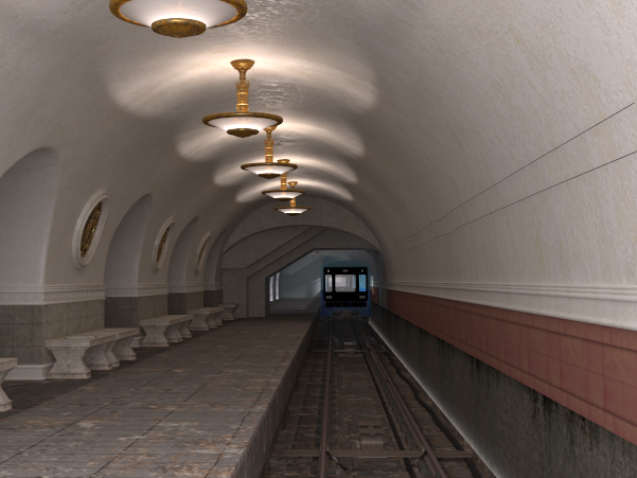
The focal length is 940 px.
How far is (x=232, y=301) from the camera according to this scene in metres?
32.4

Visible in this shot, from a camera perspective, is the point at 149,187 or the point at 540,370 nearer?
the point at 540,370

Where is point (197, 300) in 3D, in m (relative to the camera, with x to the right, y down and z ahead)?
(-3.40, 1.72, 26.35)

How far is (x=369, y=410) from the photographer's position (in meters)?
17.6

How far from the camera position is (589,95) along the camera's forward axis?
557 cm

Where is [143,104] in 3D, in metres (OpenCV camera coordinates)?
(-2.31, -1.78, 12.28)

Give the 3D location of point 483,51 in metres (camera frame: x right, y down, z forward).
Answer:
(1.23, -1.40, 7.04)

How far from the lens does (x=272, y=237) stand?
3173 centimetres

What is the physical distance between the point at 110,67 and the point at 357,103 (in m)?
3.70

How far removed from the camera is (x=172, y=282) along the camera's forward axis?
24.3 m

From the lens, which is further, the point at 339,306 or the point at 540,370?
the point at 339,306

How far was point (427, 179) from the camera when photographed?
13.3 metres

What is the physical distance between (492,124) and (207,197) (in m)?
14.5

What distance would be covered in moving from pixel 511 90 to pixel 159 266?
14.0 metres

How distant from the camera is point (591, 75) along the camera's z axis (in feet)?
17.7

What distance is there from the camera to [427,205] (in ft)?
48.3

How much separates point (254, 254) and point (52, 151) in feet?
67.9

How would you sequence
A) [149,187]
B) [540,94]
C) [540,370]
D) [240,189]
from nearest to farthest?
[540,94] → [540,370] → [149,187] → [240,189]

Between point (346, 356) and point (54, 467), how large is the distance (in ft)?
77.1

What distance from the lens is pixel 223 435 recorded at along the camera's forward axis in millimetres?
7817

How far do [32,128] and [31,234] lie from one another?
2.60 metres

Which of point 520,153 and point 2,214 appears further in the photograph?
point 2,214

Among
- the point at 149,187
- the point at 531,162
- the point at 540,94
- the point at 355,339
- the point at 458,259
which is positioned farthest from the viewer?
the point at 355,339
